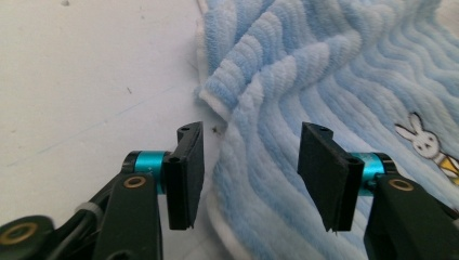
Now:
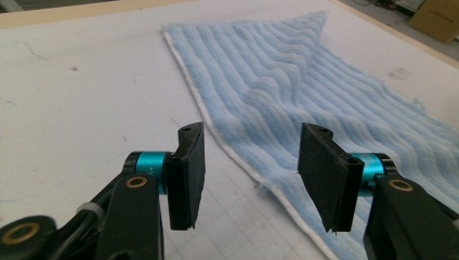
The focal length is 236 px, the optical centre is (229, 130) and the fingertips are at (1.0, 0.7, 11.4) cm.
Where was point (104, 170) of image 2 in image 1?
[103, 132]
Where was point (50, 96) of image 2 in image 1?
[36, 38]
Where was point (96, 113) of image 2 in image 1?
[93, 58]
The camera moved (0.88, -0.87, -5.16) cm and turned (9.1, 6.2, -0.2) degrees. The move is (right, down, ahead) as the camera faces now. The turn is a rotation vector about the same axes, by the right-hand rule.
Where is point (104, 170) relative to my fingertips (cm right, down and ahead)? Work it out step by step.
Match in image 1: (103, 132)
Lens distortion: small
Without the rotation = (103, 132) rotated by (-9.1, -6.2, 0.2) degrees = (66, 171)
Disparity in x = 66 - 104 = -38 px
Pixels from centre = 66 - 229 = -163 px
Depth = (focal length * move right - pixels from centre * move ahead) / disparity = (236 * 0.88 - (-163) * (-5.16)) / (-38) = (207.68 - 841.08) / (-38) = -633.4 / (-38) = 16.7 cm
Right of the camera = (x - centre x) * depth / focal length = (104 - 229) * 16.7 / 236 = -8.8 cm
Down from the camera = (y - centre y) * depth / focal length = (170 - 130) * 16.7 / 236 = 2.8 cm
Offset = (right, down, depth) - fingertips = (-8.8, 2.8, 16.7) - (1.0, 0.7, 11.4) = (-9.8, 2.1, 5.3) cm
Between the fingers? no
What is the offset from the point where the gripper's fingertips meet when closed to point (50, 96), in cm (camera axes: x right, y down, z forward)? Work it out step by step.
Match in image 1: (36, 38)
Lens distortion: small
Without the rotation = (36, 38) rotated by (-9.1, -6.2, 0.2) degrees = (1, 71)
Disparity in x = 1 - 50 = -49 px
Pixels from centre = 1 - 229 = -228 px
Depth = (focal length * move right - pixels from centre * move ahead) / disparity = (236 * 0.88 - (-228) * (-5.16)) / (-49) = (207.68 - 1176.48) / (-49) = -968.8 / (-49) = 19.8 cm
Right of the camera ~ -15.2 cm
Down from the camera ~ -2.8 cm
Offset = (right, down, depth) - fingertips = (-15.2, -2.8, 19.8) - (1.0, 0.7, 11.4) = (-16.2, -3.5, 8.4) cm
Between the fingers? no
